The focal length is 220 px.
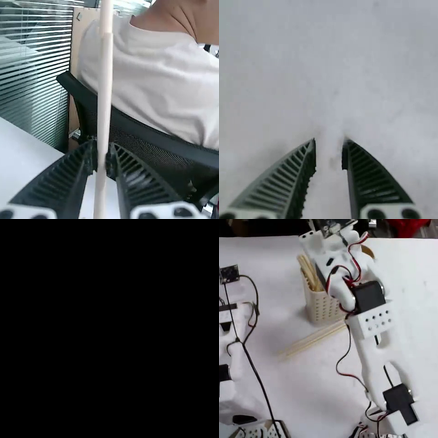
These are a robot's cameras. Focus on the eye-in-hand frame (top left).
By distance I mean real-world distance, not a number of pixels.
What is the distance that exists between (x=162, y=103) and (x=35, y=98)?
0.869 metres

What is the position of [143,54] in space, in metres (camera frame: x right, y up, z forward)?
(0.072, 0.119, 0.463)

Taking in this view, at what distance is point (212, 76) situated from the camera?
0.430 meters

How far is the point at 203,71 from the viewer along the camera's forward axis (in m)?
0.434

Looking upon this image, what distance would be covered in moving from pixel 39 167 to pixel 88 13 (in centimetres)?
90.2

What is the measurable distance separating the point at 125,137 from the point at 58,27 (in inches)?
33.30

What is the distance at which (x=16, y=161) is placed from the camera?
0.478 metres

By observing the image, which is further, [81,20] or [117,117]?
[81,20]

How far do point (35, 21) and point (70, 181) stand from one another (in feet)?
3.413

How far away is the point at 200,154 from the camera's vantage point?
412 millimetres

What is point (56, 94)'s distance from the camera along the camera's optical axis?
4.247 feet

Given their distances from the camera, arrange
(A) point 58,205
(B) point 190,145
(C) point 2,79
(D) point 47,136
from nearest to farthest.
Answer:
(A) point 58,205
(B) point 190,145
(C) point 2,79
(D) point 47,136

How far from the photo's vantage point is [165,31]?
466 mm

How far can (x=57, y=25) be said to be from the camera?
111.3cm

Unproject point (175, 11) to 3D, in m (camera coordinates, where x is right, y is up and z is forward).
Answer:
(0.136, 0.203, 0.451)

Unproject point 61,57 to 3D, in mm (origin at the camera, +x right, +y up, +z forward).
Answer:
(-267, 286, 1208)

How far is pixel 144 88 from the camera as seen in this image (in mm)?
463

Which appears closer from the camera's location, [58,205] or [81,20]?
[58,205]

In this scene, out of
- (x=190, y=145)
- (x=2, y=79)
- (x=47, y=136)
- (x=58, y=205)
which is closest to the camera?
(x=58, y=205)

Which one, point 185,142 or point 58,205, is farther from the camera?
point 185,142

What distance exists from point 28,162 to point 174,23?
43.7 cm

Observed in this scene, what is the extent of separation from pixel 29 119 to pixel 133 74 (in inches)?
33.56

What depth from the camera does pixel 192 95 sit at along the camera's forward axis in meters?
0.429
